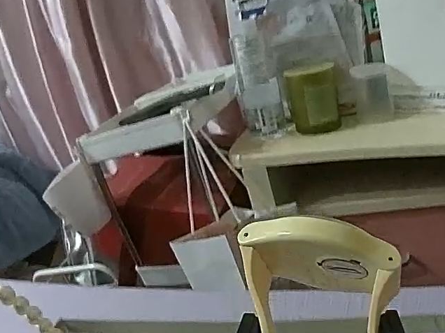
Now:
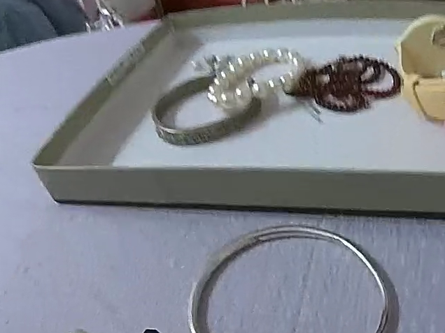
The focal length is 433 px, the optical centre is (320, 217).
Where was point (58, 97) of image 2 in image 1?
out of view
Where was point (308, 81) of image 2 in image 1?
out of view
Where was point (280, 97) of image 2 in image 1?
out of view
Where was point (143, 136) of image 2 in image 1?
out of view
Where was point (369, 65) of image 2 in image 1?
out of view
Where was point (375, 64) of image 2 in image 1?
out of view
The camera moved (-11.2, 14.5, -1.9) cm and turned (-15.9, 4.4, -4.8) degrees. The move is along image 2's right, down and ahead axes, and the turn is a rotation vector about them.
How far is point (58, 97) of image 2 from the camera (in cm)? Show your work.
Match in image 1: out of view, so can't triangulate
Depth ≈ 30.1 cm
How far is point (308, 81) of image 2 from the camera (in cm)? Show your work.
Match in image 1: out of view, so can't triangulate
Depth ≈ 25.0 cm
